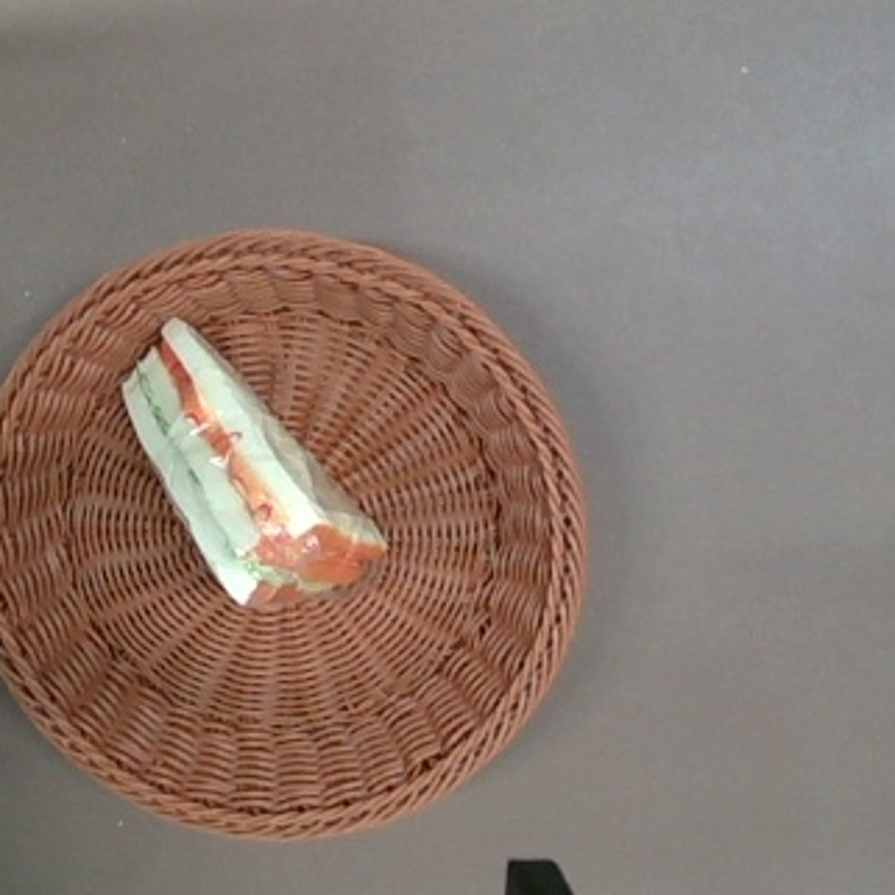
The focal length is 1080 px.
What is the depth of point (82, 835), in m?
0.593
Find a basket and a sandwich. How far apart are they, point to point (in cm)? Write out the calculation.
Basket: at (277, 720), depth ≈ 56.3 cm
Sandwich: at (243, 464), depth ≈ 45.2 cm
Gap in the image plane ≈ 13.6 cm
Depth gap = 56.3 - 45.2 = 11.1 cm
Total distance = √(gap in the image plane² + depth gap²) = √(13.6² + 11.1²) = 17.6 cm
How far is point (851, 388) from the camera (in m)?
0.544
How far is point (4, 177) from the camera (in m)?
0.541
